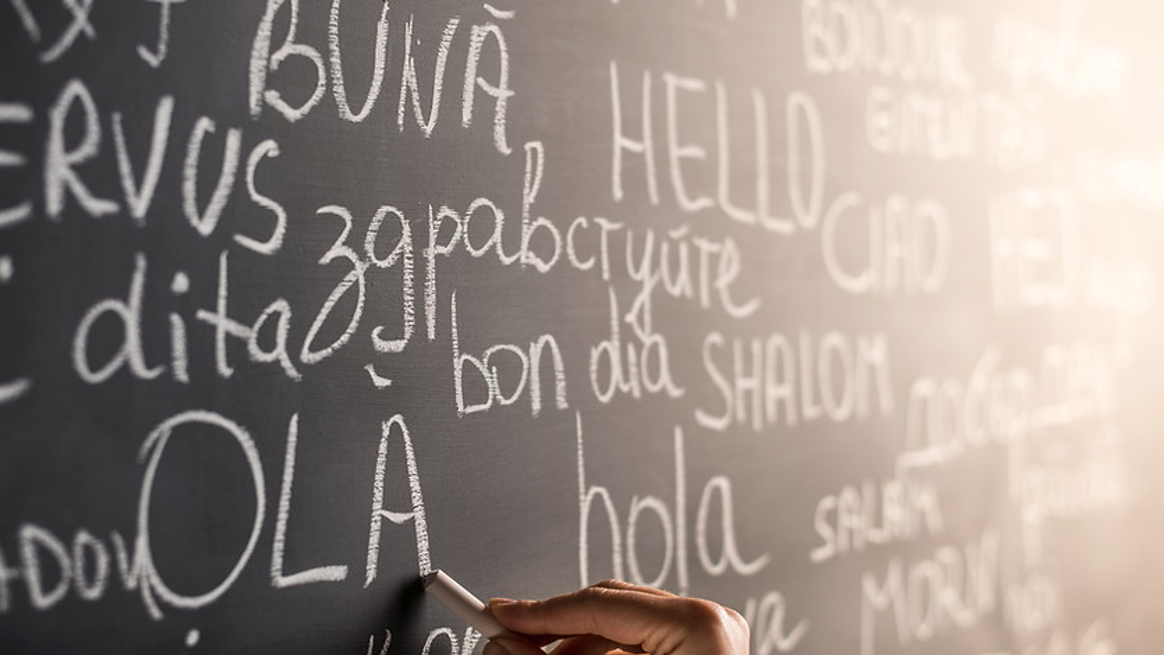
Set the gripper width for the piece of white chalk at [463, 604]: how wide is it? A rough figure will do. Tell me briefly.
The width of the piece of white chalk at [463, 604] is 1 cm.
Please tell me the depth of the piece of white chalk at [463, 604] as seen from the camera. A rough figure will do. Tell me briefly.
The distance from the camera to the piece of white chalk at [463, 604] is 68 cm.
